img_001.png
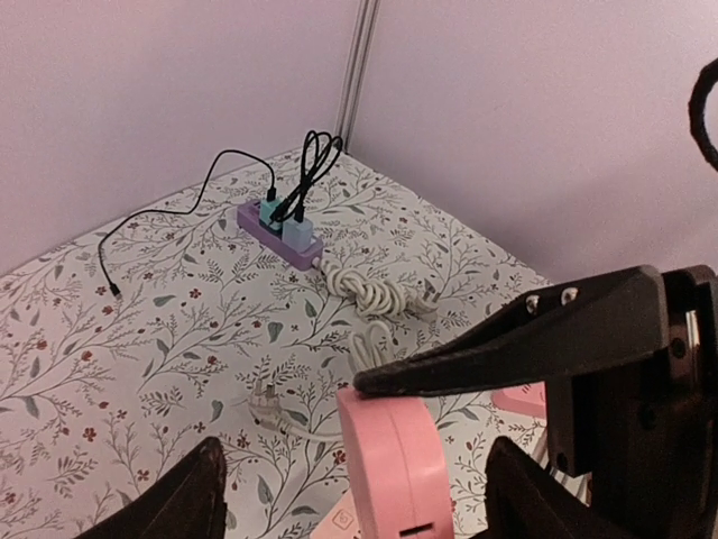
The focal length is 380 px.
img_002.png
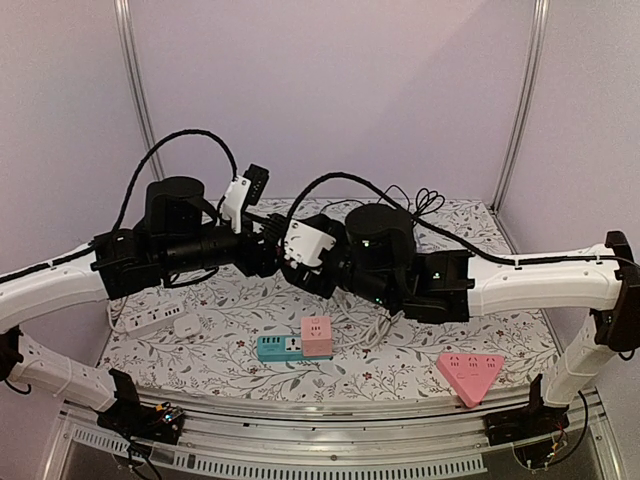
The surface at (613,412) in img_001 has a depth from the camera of 0.098 metres.
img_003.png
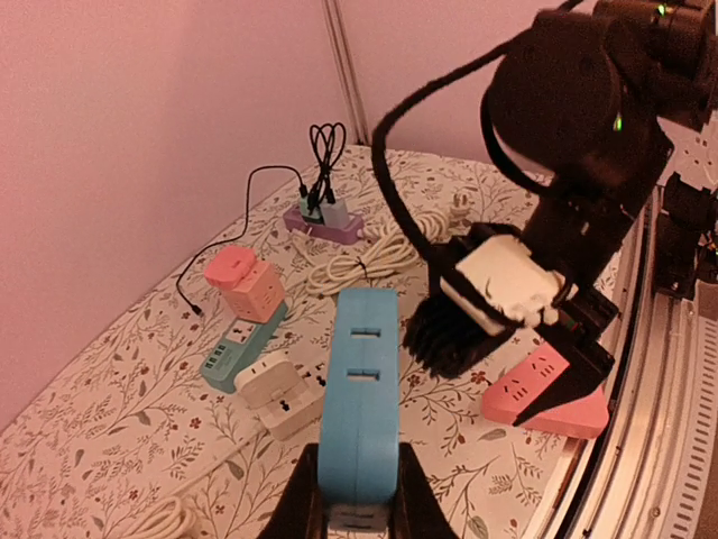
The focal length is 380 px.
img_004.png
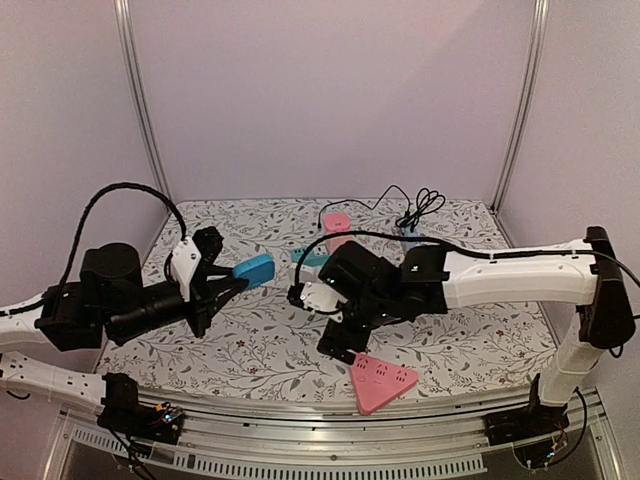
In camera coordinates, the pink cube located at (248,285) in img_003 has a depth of 0.466 metres.
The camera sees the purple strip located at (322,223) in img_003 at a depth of 0.638 metres.
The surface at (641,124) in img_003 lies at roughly 0.128 metres from the camera.
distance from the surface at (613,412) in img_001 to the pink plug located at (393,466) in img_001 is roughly 0.083 metres
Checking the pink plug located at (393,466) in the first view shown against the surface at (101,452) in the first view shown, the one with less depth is the pink plug located at (393,466) in the first view shown.
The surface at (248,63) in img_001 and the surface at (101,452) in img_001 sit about 0.630 metres from each other.
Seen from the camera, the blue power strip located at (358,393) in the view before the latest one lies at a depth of 0.079 metres.
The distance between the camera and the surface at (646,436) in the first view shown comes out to 0.078 metres.
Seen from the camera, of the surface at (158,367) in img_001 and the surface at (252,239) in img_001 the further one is the surface at (252,239) in img_001.
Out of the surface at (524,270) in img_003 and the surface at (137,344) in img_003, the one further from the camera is the surface at (137,344) in img_003.
